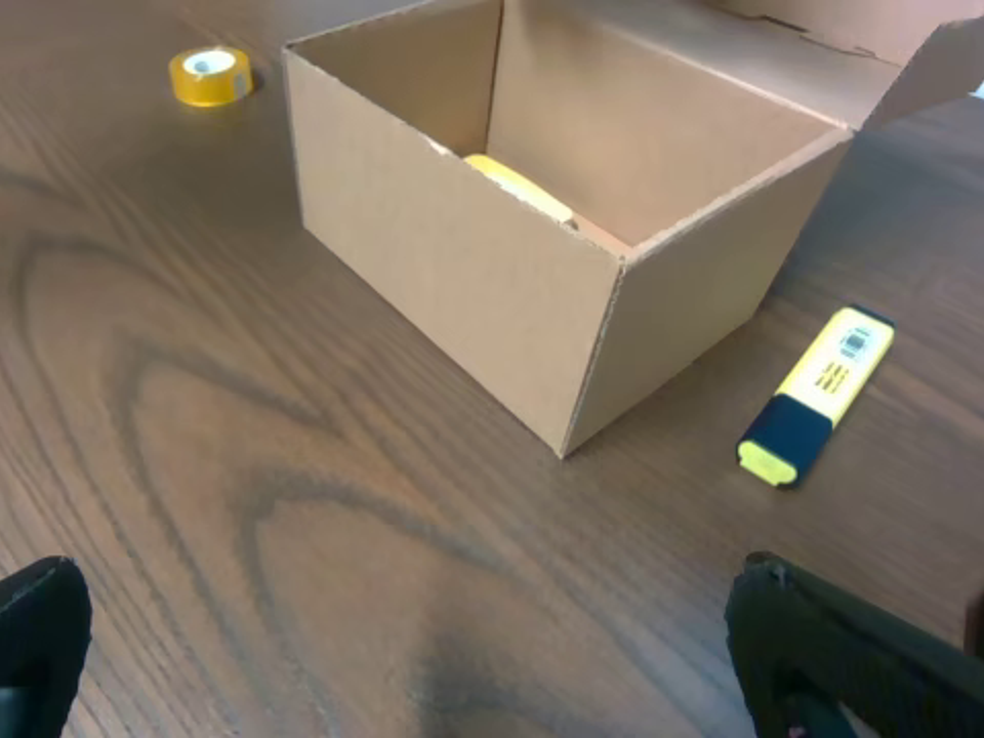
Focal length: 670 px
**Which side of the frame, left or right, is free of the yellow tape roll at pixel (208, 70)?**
right

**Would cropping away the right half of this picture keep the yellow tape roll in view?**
yes

